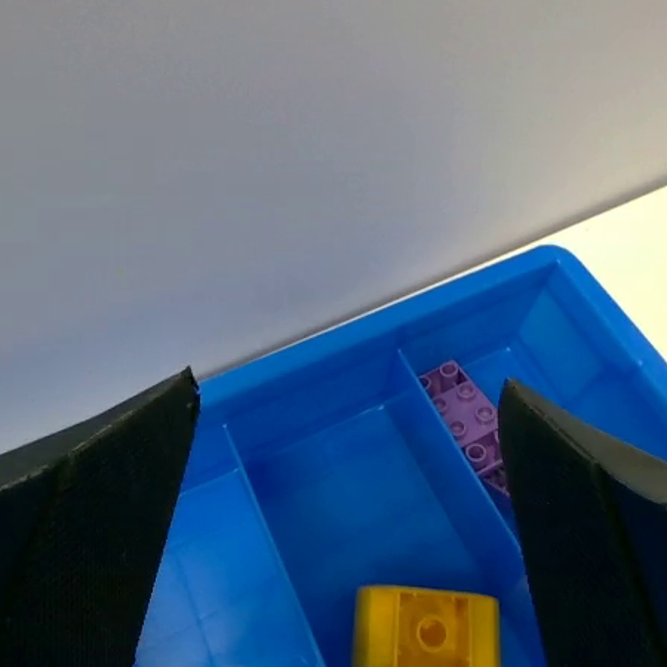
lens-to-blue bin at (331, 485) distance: 285 millimeters
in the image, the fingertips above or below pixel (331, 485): above
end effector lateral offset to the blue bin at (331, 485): 12 millimeters left
